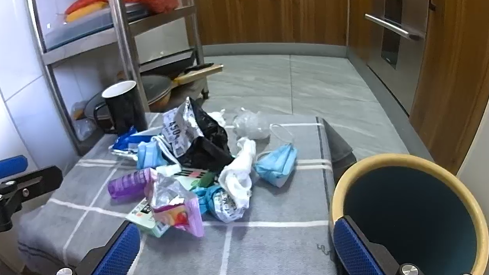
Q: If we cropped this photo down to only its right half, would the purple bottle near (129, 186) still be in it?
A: no
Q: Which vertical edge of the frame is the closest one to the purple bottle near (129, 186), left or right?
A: left
